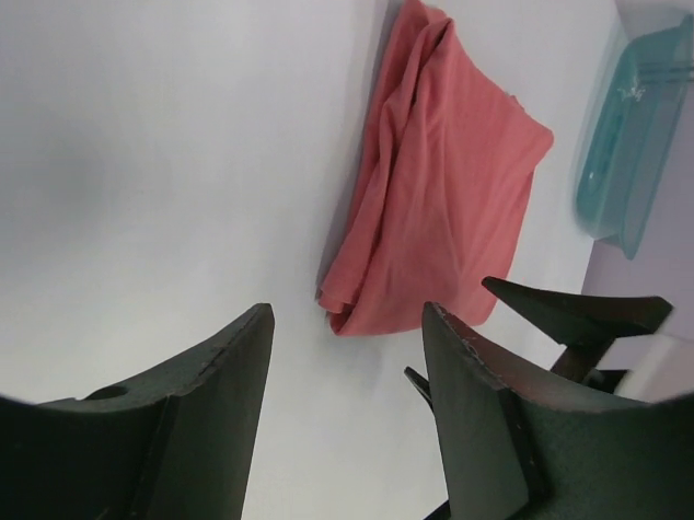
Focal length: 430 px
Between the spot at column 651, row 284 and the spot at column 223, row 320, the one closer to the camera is the spot at column 223, row 320.
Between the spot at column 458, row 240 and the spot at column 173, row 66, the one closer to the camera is the spot at column 173, row 66.
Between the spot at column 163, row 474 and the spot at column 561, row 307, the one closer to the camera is the spot at column 163, row 474.
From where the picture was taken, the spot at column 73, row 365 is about 0.173 metres away.
